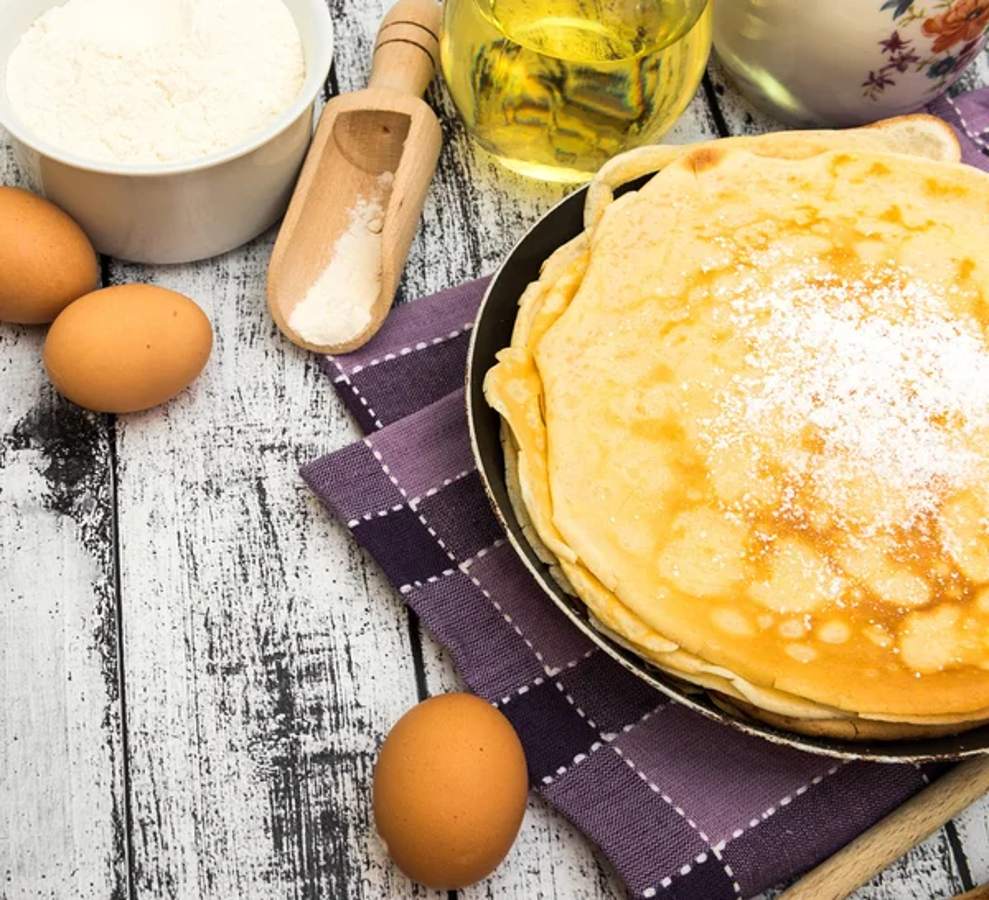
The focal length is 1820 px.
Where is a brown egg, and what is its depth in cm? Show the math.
Location: (450, 790)
Opposite edges: (440, 887), (460, 694)
Span in pixels = sqrt((460 - 440)^2 + (887 - 694)^2) = 194 px
Actual span: about 5.6 cm
Distance = focal length * actual span / span in pixels = 1820 * 5.6 / 194 = 52.5 cm
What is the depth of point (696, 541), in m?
0.544
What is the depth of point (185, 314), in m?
0.597
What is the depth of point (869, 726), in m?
0.535
